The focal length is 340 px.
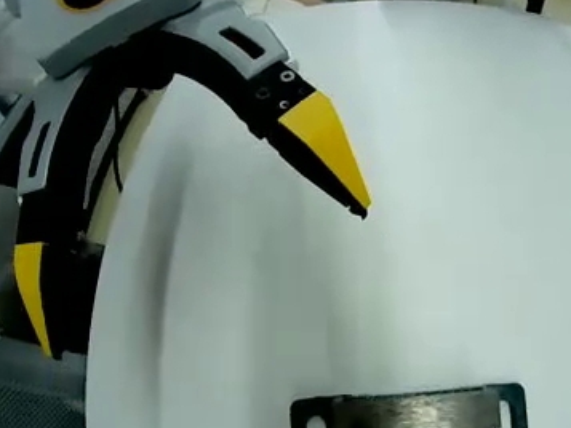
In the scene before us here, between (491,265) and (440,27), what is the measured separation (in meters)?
0.32

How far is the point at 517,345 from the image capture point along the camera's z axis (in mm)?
155

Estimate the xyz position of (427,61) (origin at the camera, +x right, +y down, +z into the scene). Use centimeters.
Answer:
(13.3, -16.9, 31.1)

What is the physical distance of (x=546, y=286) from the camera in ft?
0.55

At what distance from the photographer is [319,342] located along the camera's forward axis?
7.47 inches

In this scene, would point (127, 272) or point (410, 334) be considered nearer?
point (410, 334)

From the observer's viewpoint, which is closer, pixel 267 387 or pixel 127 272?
pixel 267 387

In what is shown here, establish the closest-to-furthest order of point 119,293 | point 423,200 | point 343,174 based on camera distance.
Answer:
point 343,174 → point 423,200 → point 119,293

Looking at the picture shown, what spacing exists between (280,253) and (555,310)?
0.615 feet

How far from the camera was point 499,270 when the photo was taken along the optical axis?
0.598ft

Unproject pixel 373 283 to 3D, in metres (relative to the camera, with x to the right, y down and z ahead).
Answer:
(0.054, 0.042, 0.200)

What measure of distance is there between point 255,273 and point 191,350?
6.8cm

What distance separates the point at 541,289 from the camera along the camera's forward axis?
168 millimetres

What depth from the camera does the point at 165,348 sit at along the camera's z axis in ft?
0.71

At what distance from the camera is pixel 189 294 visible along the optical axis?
0.23 m

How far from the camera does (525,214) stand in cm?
19.8

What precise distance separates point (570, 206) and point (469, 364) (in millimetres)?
151
